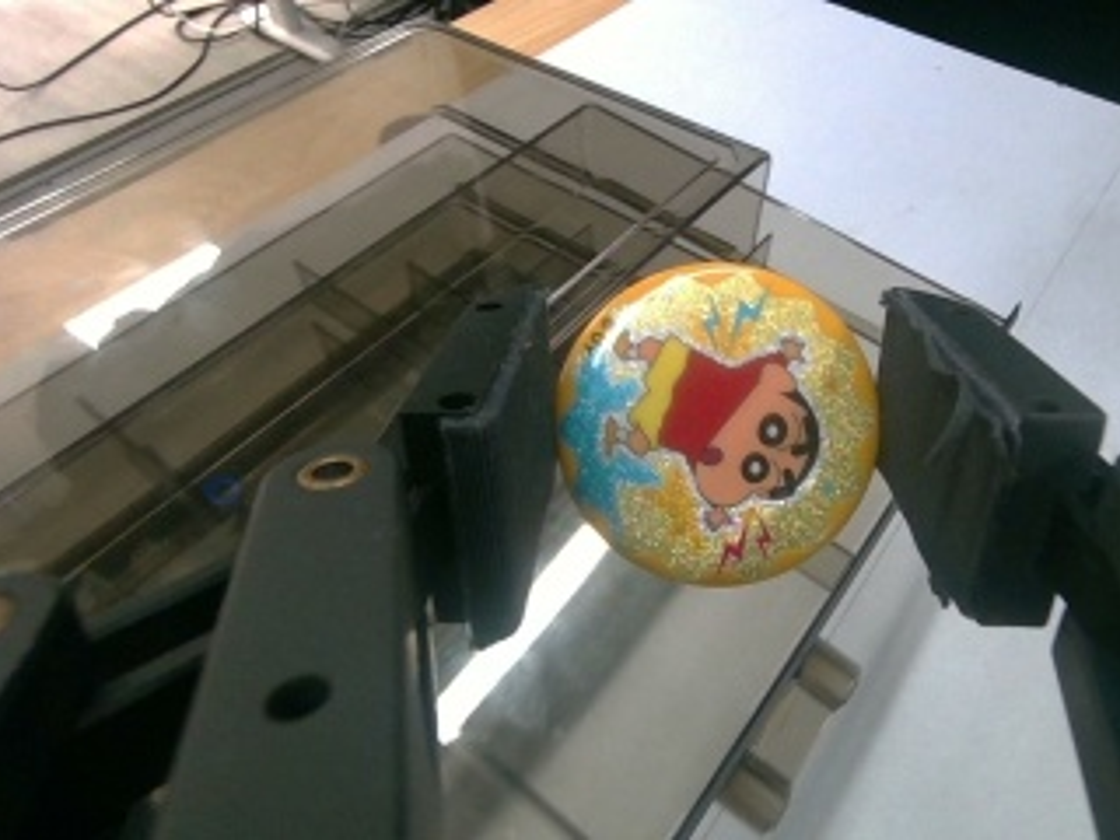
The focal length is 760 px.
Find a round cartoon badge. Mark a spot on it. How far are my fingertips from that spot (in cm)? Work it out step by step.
Where the fingertips would meet: at (698, 387), depth ≈ 10.8 cm
Round cartoon badge: at (719, 386), depth ≈ 9.5 cm
Forward = object depth − fingertip depth = 9.5 − 10.8 = -1.3 cm
Right of the fingertips ≈ 0.2 cm
Down from the fingertips ≈ 0.0 cm
Straight-line distance = √(forward² + right² + down²) = √((-1.3)² + 0.2² + 0.0²) = 1.3 cm
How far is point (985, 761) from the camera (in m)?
0.212
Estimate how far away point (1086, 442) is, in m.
0.078
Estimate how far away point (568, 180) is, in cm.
25.1
